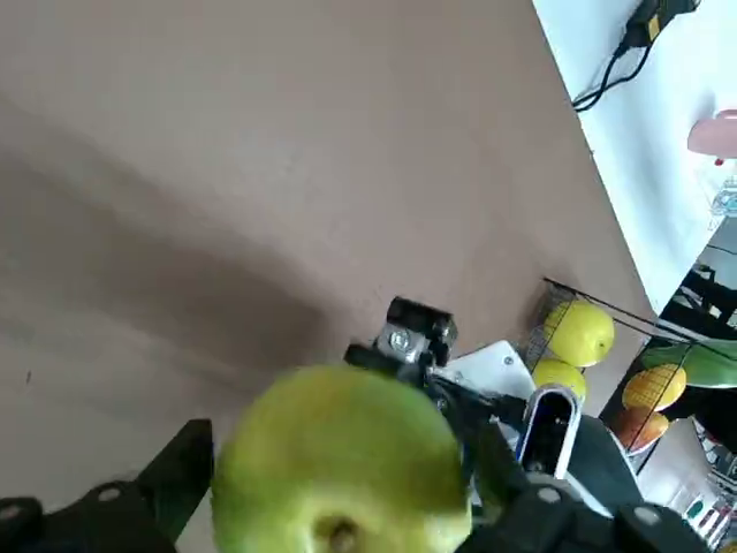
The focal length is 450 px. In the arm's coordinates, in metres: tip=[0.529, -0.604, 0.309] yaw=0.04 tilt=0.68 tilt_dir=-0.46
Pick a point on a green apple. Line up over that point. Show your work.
Green apple: pixel (341, 461)
Spot straight below the gripper: (346, 427)
Gap right in the image ≈ -0.017 m
Gap up in the image ≈ 0.018 m (measured in the arm's xy plane; from this camera angle, the point appears below the landing spot)
Image right, in the arm's axes = (cos(yaw), sin(yaw)) = (cos(0.04), sin(0.04)) = (0.999, 0.040)
Image up, in the arm's axes = (-sin(yaw), cos(yaw)) = (-0.040, 0.999)
Move = gap right × image right + gap up × image up = -0.017 × (0.999, 0.040) + 0.018 × (-0.040, 0.999) = (-0.018, 0.017) m
Target = tip + move = (0.529, -0.604) + (-0.018, 0.017) = (0.511, -0.587) m
Distance to move = √((-0.018)² + 0.017²) = 0.025 m
Lined up before the move (within 0.02 m)? 0.025 ≥ 0.02, so no
